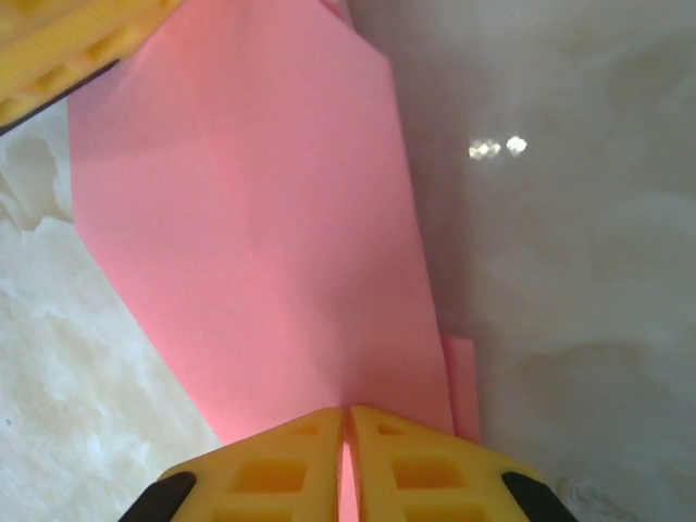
pixel (48, 166) z distance from camera - 11.7cm.
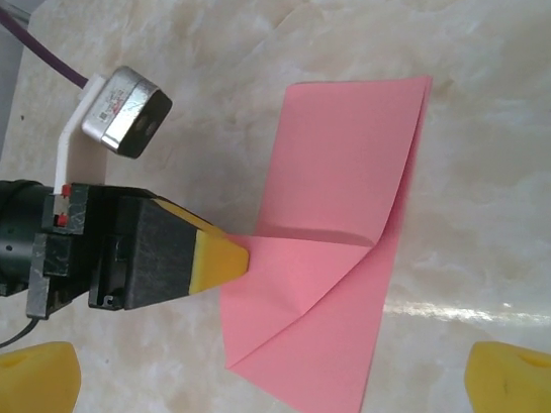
pixel (244, 166) z distance from camera - 28.1cm.
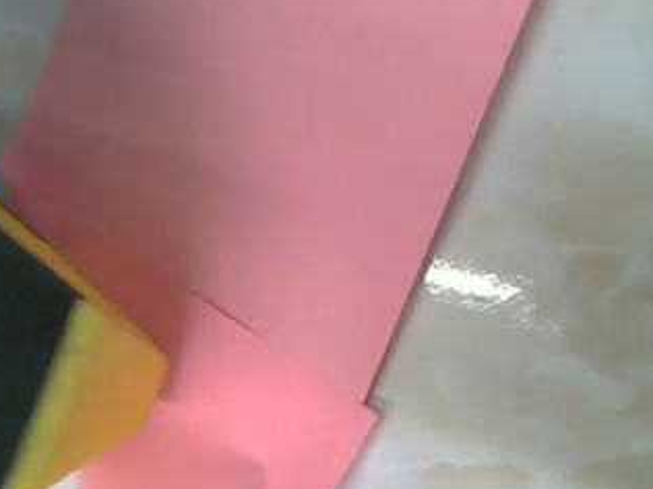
pixel (451, 250) z distance from camera - 14.5cm.
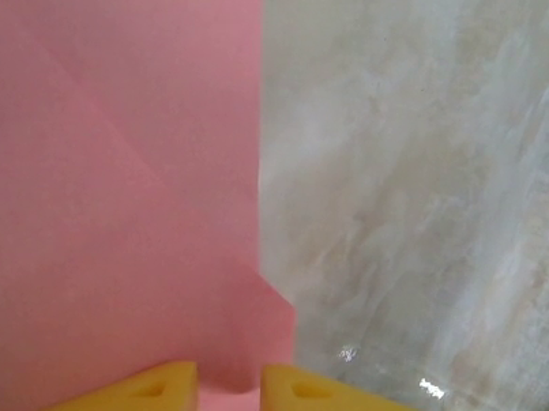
pixel (121, 40) z distance from camera - 6.7cm.
